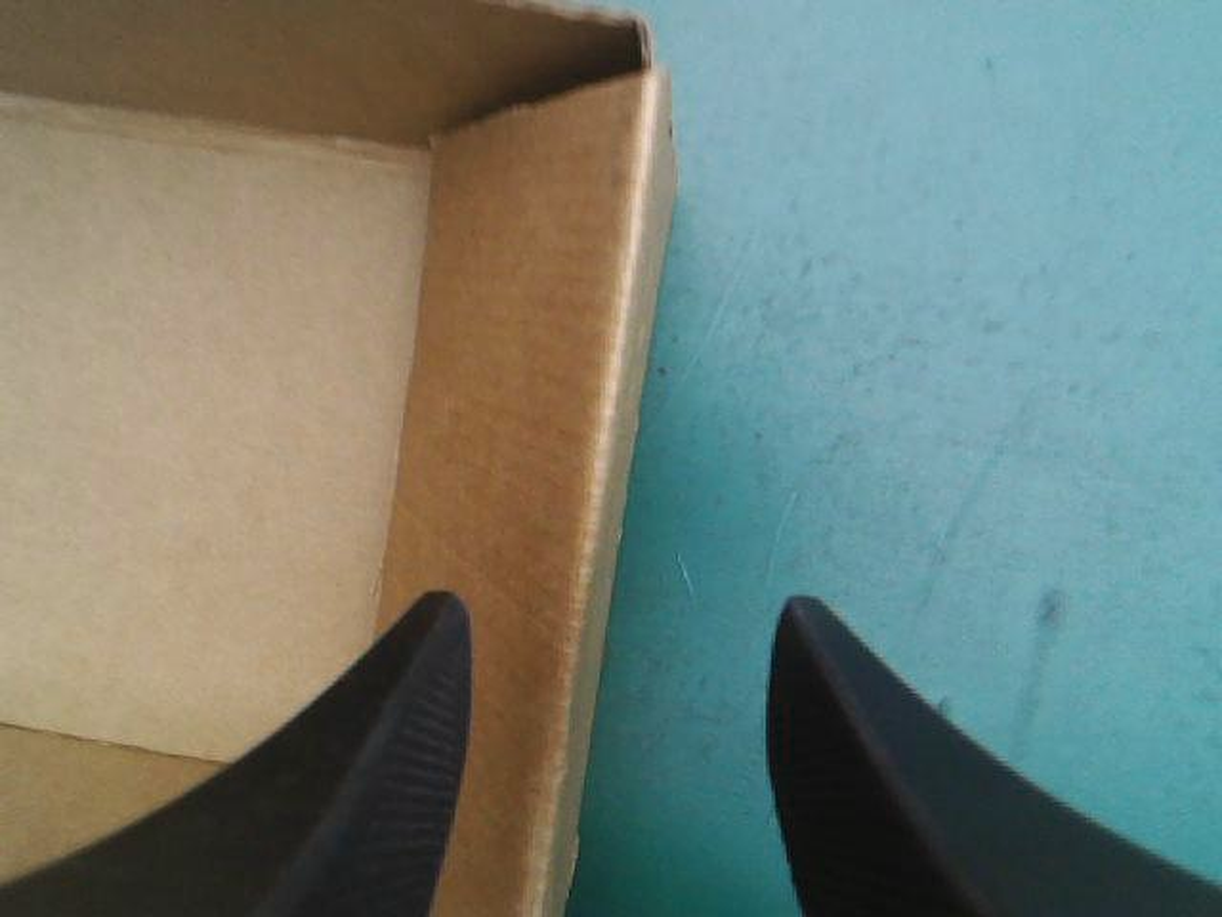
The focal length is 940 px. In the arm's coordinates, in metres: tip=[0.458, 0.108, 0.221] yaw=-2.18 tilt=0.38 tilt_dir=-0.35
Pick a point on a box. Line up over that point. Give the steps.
Box: pixel (333, 247)
Where the gripper would land: (661, 534)
Gap right in the picture ~ -0.091 m
Gap up in the picture ~ 0.077 m
Picture right, in the arm's axes = (cos(yaw), sin(yaw)) = (cos(-2.18), sin(-2.18)) = (-0.572, -0.820)
Picture up, in the arm's axes = (-sin(yaw), cos(yaw)) = (0.820, -0.572)
Move = gap right * picture right + gap up * picture up = -0.091 * (-0.572, -0.820) + 0.077 * (0.820, -0.572) = (0.115, 0.031) m
Goal = tip + move = (0.458, 0.108) + (0.115, 0.031) = (0.573, 0.139) m
Distance to move = sqrt(0.115**2 + 0.031**2) = 0.119 m
Lined up already (within 0.02 m)? 0.119 >= 0.02, so no
